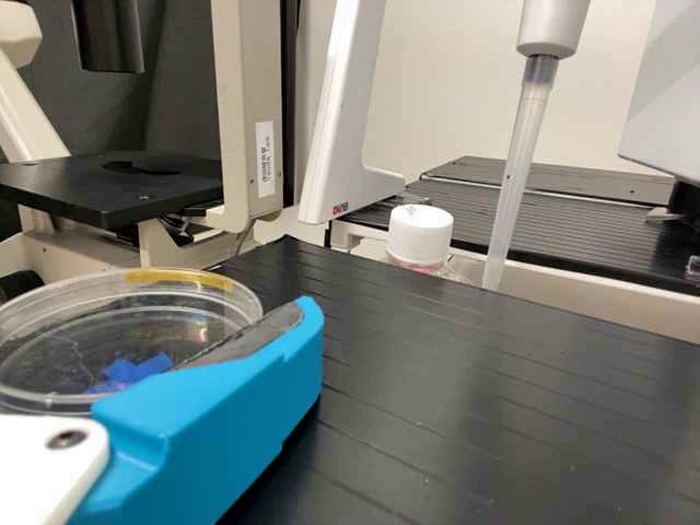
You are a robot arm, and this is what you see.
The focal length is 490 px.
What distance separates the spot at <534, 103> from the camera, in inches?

approximately 12.3 inches

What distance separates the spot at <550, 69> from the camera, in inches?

approximately 12.1 inches

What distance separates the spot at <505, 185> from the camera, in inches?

approximately 13.0 inches

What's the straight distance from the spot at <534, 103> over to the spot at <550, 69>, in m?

approximately 0.021 metres

